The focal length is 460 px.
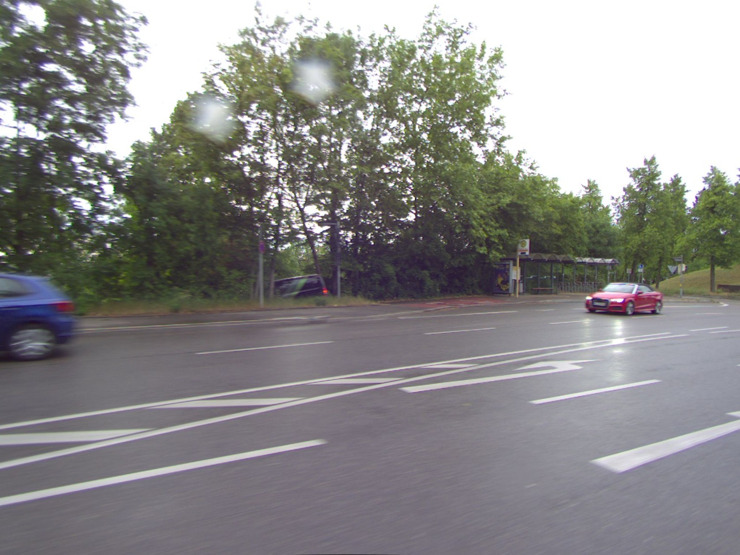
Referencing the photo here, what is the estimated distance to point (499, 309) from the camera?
19327mm

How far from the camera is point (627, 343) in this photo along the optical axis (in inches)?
429

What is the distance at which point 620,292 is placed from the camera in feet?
68.3

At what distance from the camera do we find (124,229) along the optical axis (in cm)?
1379

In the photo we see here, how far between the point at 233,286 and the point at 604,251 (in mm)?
36043

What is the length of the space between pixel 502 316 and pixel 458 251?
37.8ft

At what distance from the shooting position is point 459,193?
2395cm

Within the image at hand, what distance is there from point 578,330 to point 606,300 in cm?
940

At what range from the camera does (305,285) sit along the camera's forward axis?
69.0ft

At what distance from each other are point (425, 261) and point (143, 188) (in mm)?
16277

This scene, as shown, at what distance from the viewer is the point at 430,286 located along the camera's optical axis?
27321mm

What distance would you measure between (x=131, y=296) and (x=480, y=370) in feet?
41.7

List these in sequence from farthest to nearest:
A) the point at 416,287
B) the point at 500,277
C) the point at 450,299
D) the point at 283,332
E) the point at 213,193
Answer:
the point at 500,277 → the point at 416,287 → the point at 450,299 → the point at 213,193 → the point at 283,332

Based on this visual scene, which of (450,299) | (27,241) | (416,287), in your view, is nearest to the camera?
(27,241)

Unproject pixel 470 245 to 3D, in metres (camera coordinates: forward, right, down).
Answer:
(27.83, 6.05, -1.84)

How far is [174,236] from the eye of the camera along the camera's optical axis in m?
16.5

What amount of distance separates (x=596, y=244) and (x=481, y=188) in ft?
59.3

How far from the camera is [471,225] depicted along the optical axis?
1140 inches

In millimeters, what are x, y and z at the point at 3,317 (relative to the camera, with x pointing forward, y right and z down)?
(6980, -5833, 614)

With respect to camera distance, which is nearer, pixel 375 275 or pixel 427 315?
pixel 427 315

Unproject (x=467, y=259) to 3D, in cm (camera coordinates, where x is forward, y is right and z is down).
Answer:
(2676, 563, -103)

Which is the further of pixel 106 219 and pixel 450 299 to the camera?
pixel 450 299

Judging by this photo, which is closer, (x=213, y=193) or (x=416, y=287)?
(x=213, y=193)
